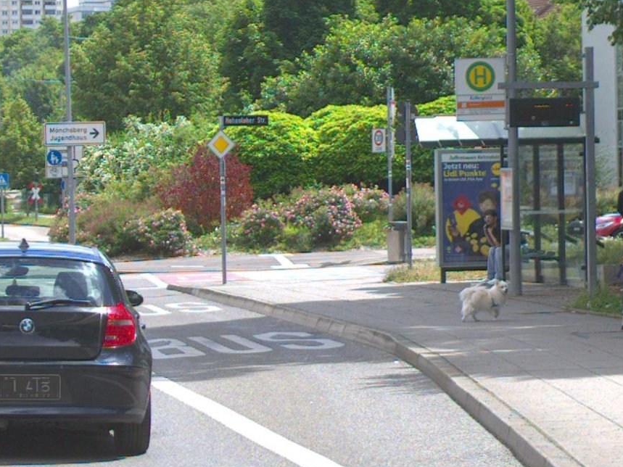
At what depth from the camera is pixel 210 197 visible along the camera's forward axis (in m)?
67.3

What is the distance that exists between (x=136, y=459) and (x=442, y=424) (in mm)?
2891

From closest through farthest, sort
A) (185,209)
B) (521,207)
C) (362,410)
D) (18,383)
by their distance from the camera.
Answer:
(18,383), (362,410), (521,207), (185,209)

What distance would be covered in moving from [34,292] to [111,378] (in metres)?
1.97

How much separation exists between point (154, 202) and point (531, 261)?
36670 mm

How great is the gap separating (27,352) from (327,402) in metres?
6.06

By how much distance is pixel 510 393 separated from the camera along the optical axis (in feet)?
64.1

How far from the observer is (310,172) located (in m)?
76.0

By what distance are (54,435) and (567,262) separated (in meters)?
25.5

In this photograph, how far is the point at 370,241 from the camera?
6563 cm

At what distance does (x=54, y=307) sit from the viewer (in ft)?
50.7

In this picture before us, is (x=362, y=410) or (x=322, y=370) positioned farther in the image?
(x=322, y=370)

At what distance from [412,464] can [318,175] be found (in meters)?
60.5

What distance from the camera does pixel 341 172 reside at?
251ft

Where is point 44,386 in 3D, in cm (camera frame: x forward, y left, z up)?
(1532, 165, -94)

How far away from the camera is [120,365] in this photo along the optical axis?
15.5 m

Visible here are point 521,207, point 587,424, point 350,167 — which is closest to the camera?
point 587,424

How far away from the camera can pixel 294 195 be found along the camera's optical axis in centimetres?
7667

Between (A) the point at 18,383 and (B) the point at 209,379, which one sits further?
(B) the point at 209,379

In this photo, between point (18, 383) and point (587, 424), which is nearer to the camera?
point (18, 383)

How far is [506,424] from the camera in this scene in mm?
17640

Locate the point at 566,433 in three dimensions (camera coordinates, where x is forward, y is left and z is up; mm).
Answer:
(16038, -1636, -1276)

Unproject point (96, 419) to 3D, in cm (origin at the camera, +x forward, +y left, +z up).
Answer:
(1541, 134, -115)
